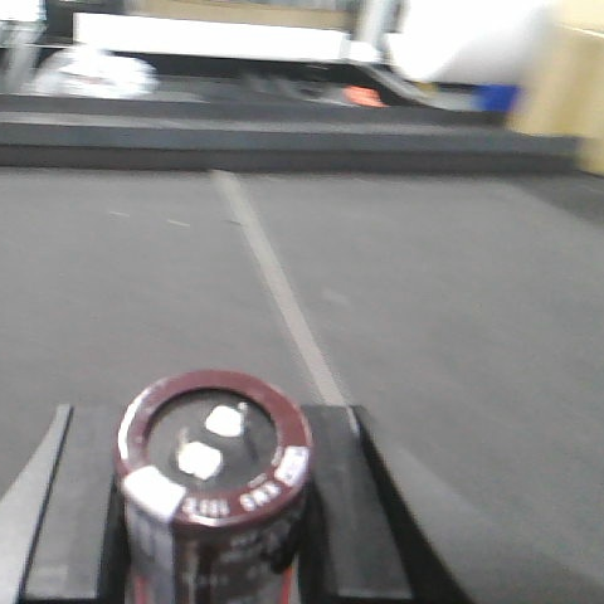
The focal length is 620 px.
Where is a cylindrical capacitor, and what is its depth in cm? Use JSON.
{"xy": [214, 449], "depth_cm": 9.6}
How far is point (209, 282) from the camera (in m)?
0.784
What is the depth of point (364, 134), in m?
1.119
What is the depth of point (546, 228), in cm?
100.0
